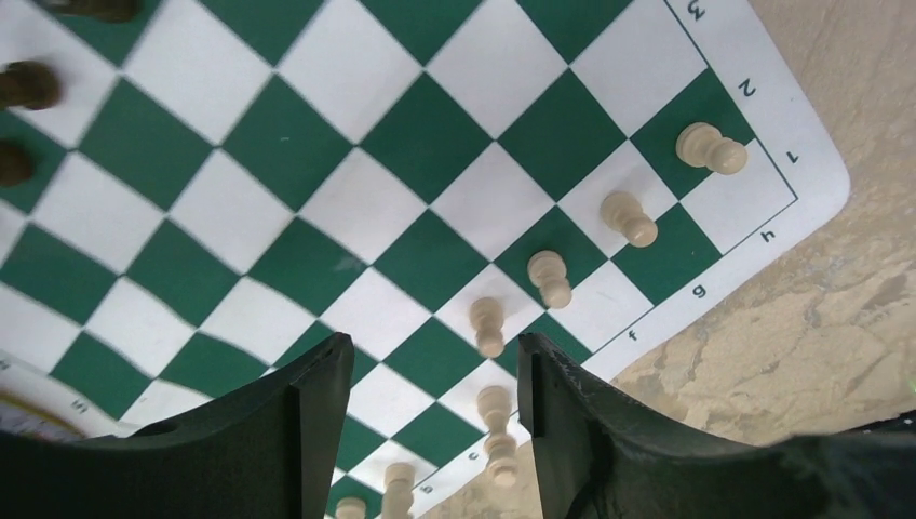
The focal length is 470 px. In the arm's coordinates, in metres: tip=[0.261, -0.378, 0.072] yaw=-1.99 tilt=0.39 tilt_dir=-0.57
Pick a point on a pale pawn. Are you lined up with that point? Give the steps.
Pale pawn: pixel (708, 150)
Going straight down, the gripper lands at: (438, 264)
Offset right in the picture ≈ 0.097 m
Offset up in the picture ≈ 0.053 m
Picture right, in the arm's axes = (cos(yaw), sin(yaw)) = (cos(-1.99), sin(-1.99)) = (-0.407, -0.913)
Picture up, in the arm's axes = (-sin(yaw), cos(yaw)) = (0.913, -0.407)
Move = offset right · picture right + offset up · picture up = 0.097 · (-0.407, -0.913) + 0.053 · (0.913, -0.407) = (0.009, -0.110) m
Goal = tip + move = (0.261, -0.378) + (0.009, -0.110) = (0.270, -0.488) m
Distance to move = √(0.009² + (-0.110)²) = 0.110 m
Lined up (within 0.02 m)? 0.110 ≥ 0.02, so no
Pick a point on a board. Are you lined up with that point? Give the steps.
Board: pixel (319, 161)
Going straight down, the gripper lands at: (438, 264)
Offset right in the picture ≈ -0.045 m
Offset up in the picture ≈ 0.045 m
Picture right, in the arm's axes = (cos(yaw), sin(yaw)) = (cos(-1.99), sin(-1.99)) = (-0.407, -0.913)
Picture up, in the arm's axes = (-sin(yaw), cos(yaw)) = (0.913, -0.407)
Move = offset right · picture right + offset up · picture up = -0.045 · (-0.407, -0.913) + 0.045 · (0.913, -0.407) = (0.059, 0.023) m
Goal = tip + move = (0.261, -0.378) + (0.059, 0.023) = (0.320, -0.355) m
Distance to move = √(0.059² + 0.023²) = 0.063 m
Lined up (within 0.02 m)? 0.063 ≥ 0.02, so no
